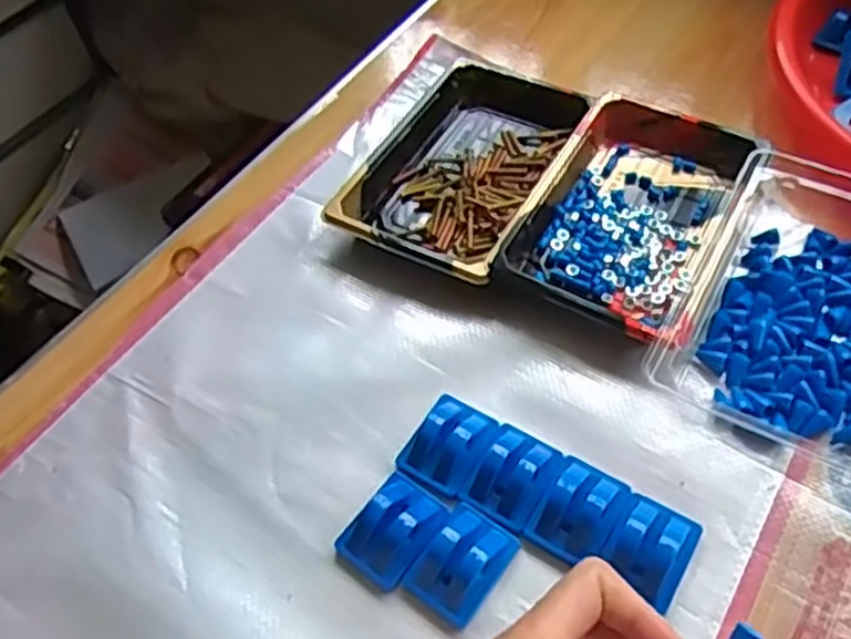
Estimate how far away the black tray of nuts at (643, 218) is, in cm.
47.4
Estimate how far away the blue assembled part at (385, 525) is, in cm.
36.9
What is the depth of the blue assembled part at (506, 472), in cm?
38.0
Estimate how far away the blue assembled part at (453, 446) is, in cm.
39.1
